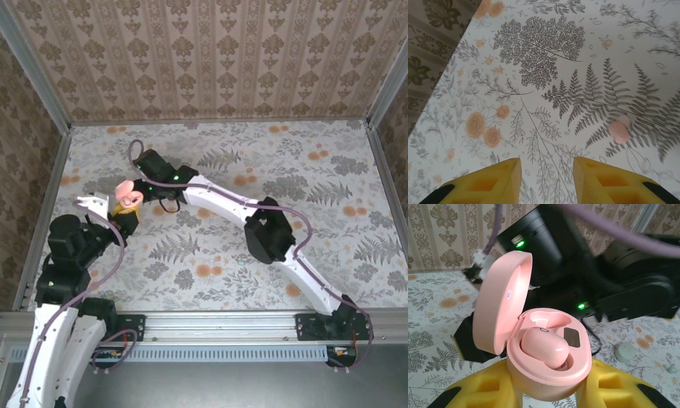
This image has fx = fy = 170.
<question>Lateral offset, tool tip to the loose earbud located at 619,131? Answer in millimetres.</question>
<answer>right: 74 millimeters</answer>
